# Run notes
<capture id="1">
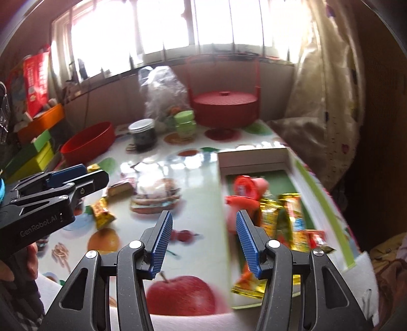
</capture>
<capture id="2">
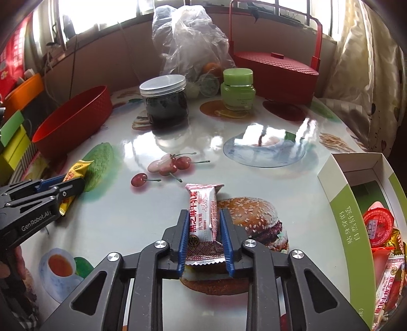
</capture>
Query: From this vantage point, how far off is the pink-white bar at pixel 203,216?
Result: 11.0 cm
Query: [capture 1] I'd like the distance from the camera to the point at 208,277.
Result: 15.4 cm
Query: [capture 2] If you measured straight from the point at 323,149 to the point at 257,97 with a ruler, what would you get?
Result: 16.6 cm
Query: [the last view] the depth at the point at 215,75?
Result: 26.1 cm
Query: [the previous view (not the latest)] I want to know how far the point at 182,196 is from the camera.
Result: 25.8 cm
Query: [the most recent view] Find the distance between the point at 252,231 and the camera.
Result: 12.0 cm
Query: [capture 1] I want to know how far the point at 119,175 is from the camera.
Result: 31.8 cm
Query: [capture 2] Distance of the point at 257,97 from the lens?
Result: 27.4 cm
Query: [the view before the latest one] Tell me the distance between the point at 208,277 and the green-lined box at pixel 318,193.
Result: 19.2 cm
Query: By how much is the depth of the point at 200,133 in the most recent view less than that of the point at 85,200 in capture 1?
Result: 6.0 cm
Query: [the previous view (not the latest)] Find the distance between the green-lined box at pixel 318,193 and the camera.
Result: 18.7 cm
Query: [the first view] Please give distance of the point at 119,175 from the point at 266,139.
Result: 37.2 cm
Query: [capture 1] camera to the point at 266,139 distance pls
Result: 37.7 cm
